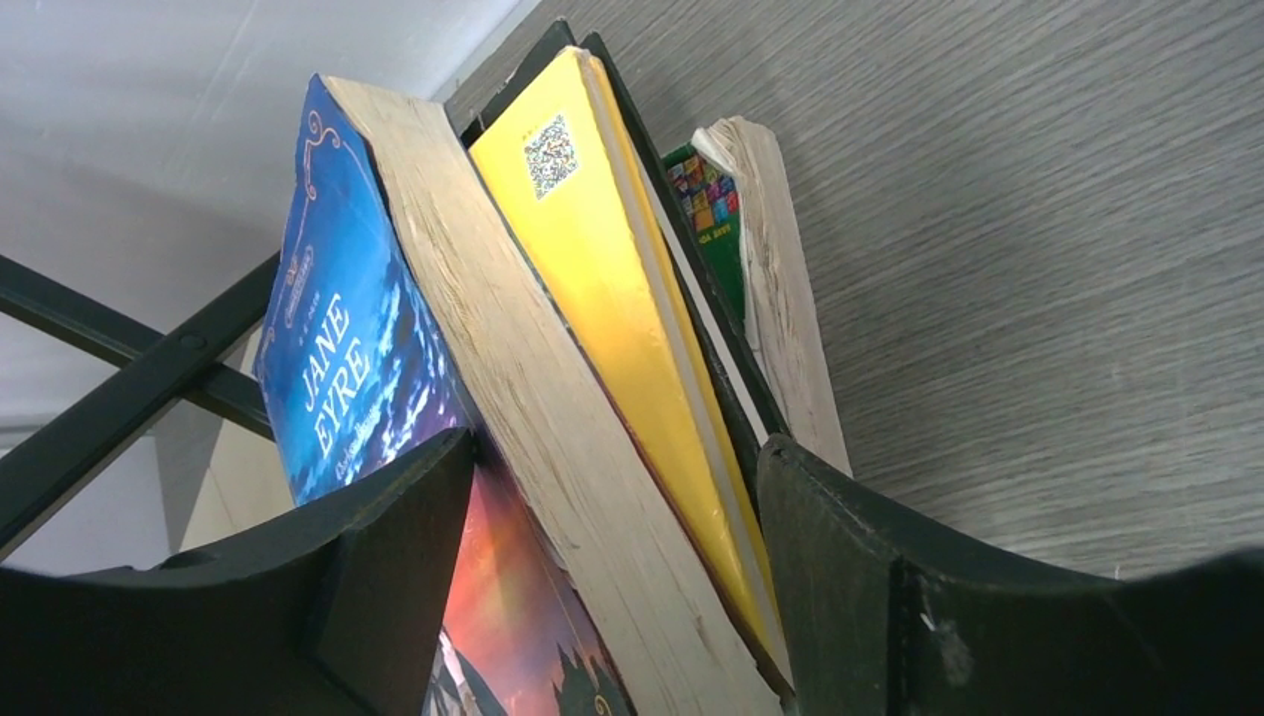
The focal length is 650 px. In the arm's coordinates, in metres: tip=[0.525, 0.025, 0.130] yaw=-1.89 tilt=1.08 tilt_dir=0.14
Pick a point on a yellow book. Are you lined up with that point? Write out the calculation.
Yellow book: at (555, 157)
Spot straight below the gripper: (611, 444)
Offset right in the image ~ -0.026 m
Offset up in the image ~ 0.076 m
Image right, in the arm's axes = (cos(yaw), sin(yaw)) = (cos(-1.89), sin(-1.89)) = (-0.314, -0.949)
Image up, in the arm's axes = (-sin(yaw), cos(yaw)) = (0.949, -0.314)
Move = offset right * image right + offset up * image up = -0.026 * (-0.314, -0.949) + 0.076 * (0.949, -0.314) = (0.080, 0.001) m
New position = tip + move = (0.525, 0.025) + (0.080, 0.001) = (0.605, 0.026) m
Distance to move = sqrt(0.080**2 + 0.001**2) = 0.080 m
Lined up (within 0.02 m)? 0.080 >= 0.02, so no
